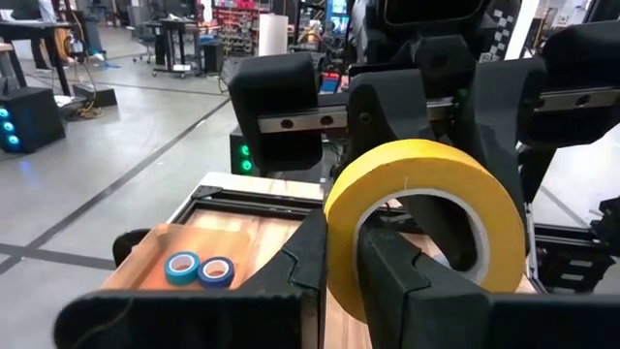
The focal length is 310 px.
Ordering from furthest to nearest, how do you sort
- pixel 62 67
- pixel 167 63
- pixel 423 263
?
pixel 167 63
pixel 62 67
pixel 423 263

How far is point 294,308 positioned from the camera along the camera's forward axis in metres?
0.04

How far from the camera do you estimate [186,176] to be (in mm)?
2620

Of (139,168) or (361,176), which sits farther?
(139,168)

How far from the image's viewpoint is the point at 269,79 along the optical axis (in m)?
0.14

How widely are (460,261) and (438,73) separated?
0.09 meters

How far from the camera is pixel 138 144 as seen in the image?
10.202 feet

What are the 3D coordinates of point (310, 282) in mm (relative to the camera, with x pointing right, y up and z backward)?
(0, -21, -62)

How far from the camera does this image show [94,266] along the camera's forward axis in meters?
1.67

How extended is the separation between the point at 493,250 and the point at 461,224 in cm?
1.3

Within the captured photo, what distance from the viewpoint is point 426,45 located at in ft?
0.47

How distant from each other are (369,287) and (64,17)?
5.03 meters

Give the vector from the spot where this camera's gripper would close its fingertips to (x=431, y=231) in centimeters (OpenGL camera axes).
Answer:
(3.5, -0.1, -0.8)

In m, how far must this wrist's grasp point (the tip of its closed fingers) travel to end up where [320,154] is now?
0.08

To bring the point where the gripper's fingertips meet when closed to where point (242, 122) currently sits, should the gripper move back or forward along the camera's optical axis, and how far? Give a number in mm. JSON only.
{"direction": "forward", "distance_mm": 43}

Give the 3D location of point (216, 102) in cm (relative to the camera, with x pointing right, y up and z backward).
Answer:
(-140.8, 110.7, -461.6)

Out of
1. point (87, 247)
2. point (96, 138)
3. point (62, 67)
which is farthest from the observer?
point (62, 67)

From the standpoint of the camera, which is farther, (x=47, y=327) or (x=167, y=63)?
(x=167, y=63)

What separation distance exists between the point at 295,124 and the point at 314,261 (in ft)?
0.32

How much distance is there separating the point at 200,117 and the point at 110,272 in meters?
2.69

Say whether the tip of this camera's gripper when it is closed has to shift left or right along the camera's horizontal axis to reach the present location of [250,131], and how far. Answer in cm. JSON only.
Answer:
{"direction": "left", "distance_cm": 4.1}

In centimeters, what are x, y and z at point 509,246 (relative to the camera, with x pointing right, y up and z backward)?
(5.7, -2.0, -9.0)

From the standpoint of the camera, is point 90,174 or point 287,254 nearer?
point 287,254

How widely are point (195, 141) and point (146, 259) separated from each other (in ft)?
9.66

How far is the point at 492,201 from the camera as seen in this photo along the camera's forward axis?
0.09m

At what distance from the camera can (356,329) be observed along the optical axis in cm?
49.7

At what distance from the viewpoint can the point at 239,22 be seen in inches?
186.37
